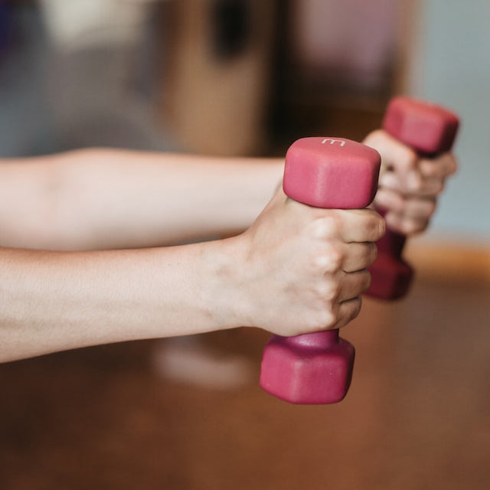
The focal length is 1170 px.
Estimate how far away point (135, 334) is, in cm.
73.7
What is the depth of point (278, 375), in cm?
75.8
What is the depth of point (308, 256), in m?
0.69
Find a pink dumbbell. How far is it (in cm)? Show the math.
Position in the image: (338, 191)
Edge pixels: (304, 402), (336, 138)
Span in pixels = sqrt((336 - 304)^2 + (402 - 138)^2) = 266 px
Real span: about 16.5 cm
Distance from the camera = focal length * real span / span in pixels = 1170 * 16.5 / 266 = 72.6 cm
